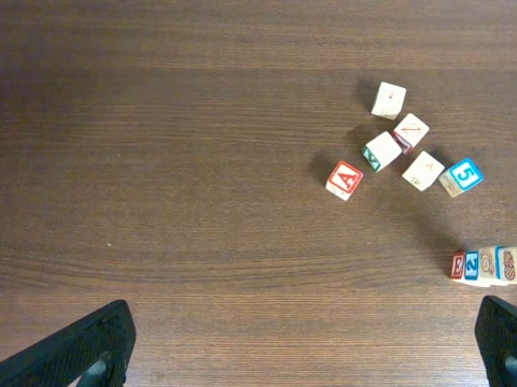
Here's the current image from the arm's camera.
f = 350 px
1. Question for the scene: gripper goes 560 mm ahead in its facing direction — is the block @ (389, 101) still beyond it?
no
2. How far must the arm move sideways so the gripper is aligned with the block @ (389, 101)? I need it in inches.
3.7 right
